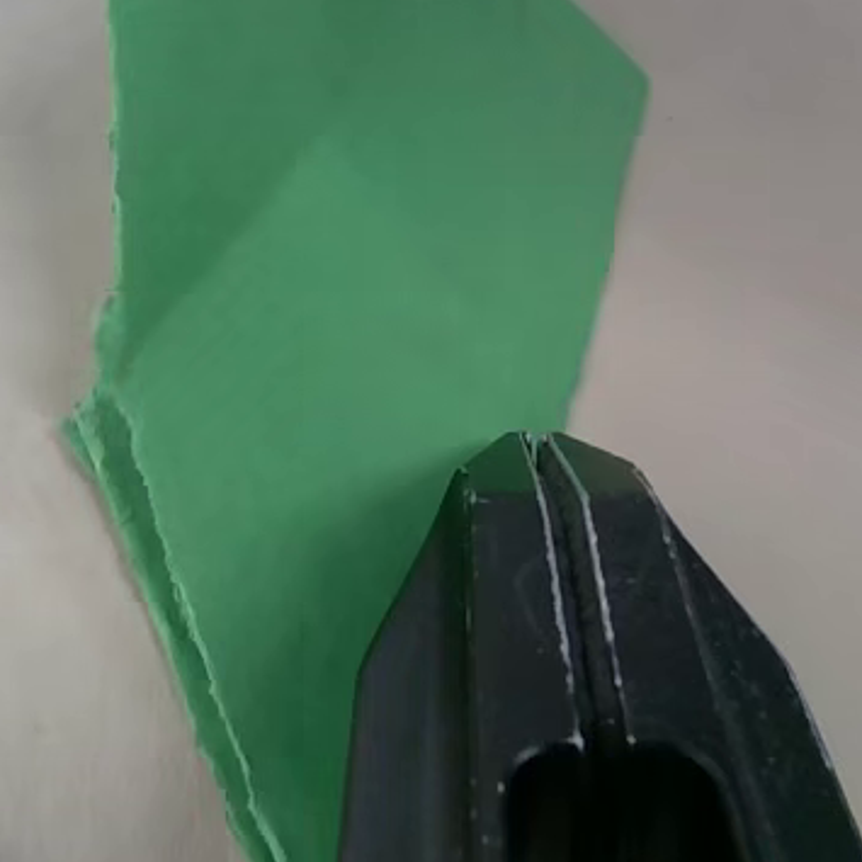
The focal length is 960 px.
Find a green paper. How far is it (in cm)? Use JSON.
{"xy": [375, 129], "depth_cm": 11.7}
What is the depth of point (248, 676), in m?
0.082
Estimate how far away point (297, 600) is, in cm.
8.5
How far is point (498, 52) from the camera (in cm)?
13.5
